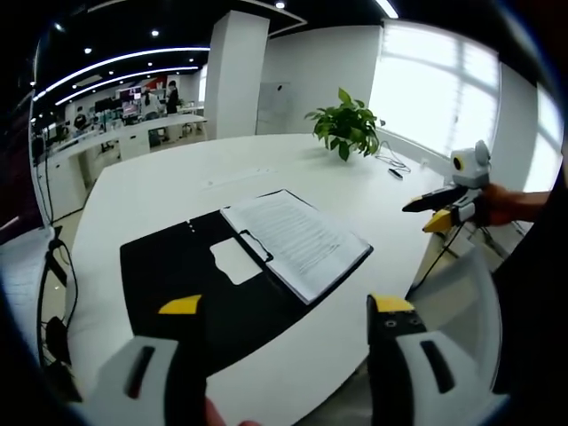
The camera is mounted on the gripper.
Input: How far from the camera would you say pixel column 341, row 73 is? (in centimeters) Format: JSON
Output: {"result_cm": 211.5}
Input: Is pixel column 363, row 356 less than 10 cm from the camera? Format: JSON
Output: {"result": false}
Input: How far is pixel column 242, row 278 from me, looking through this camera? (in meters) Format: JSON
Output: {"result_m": 0.299}
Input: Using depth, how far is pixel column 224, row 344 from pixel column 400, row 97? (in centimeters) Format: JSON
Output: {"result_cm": 274.6}
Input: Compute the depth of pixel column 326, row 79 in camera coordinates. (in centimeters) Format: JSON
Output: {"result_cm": 232.1}
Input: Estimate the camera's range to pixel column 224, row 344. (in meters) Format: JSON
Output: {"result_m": 0.200}
